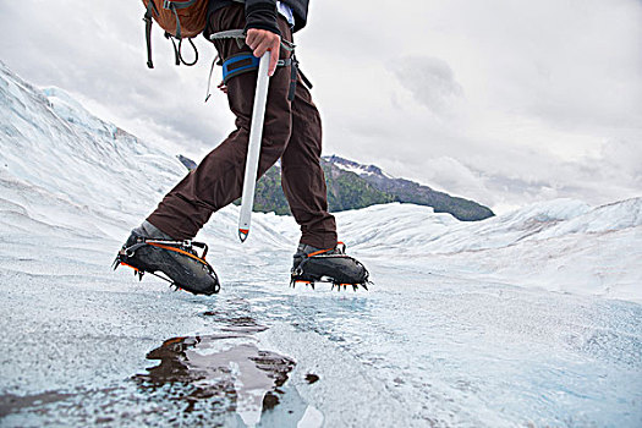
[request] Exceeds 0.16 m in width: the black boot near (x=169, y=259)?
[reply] no
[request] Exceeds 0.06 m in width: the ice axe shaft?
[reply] no
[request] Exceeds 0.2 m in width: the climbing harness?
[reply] yes
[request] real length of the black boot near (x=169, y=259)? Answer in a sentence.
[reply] A ruler laid along the black boot near (x=169, y=259) would read about 0.3 m.
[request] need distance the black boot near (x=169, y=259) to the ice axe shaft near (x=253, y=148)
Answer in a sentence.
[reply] The distance separating the black boot near (x=169, y=259) and the ice axe shaft near (x=253, y=148) is roughly 0.4 m.
